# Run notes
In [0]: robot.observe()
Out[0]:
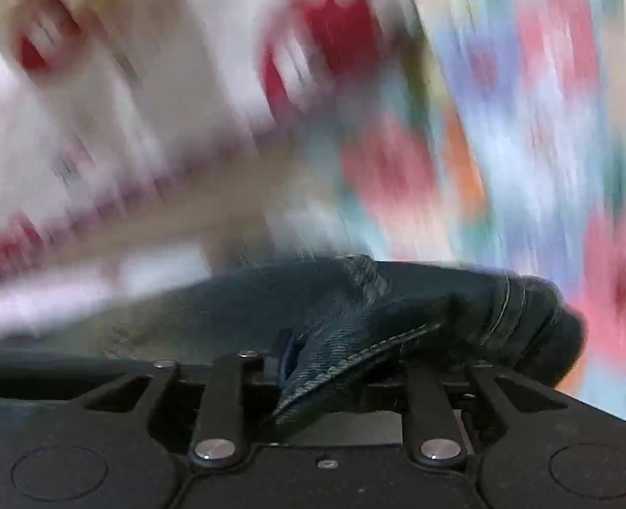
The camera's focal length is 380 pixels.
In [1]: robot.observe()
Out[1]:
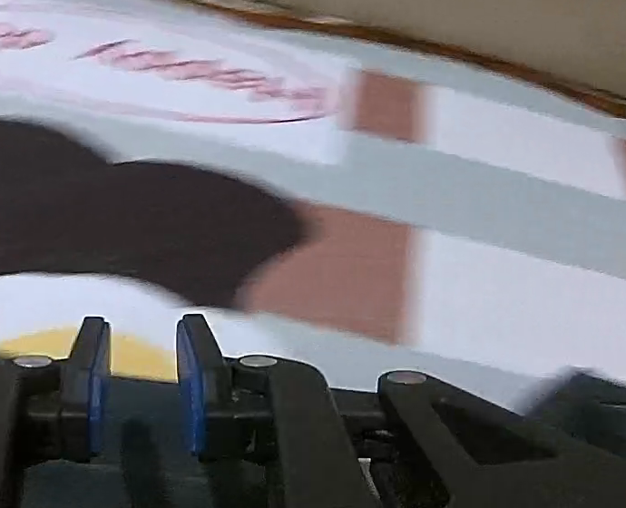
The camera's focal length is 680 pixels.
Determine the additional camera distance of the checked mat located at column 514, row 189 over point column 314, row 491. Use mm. 287 mm.
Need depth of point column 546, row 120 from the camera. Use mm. The camera is 405 mm from point column 546, row 120.
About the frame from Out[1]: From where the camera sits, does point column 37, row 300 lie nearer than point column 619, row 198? Yes
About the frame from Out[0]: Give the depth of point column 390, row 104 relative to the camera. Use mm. The depth is 559 mm.
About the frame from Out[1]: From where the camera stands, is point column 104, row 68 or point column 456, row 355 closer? Closer: point column 456, row 355
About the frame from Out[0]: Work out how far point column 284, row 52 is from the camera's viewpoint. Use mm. Depth: 524 mm.
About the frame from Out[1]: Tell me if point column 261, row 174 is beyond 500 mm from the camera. No
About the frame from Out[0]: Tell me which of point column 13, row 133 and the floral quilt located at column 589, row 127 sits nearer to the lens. The floral quilt located at column 589, row 127, I think.
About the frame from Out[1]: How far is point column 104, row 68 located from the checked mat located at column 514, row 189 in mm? approx 241 mm
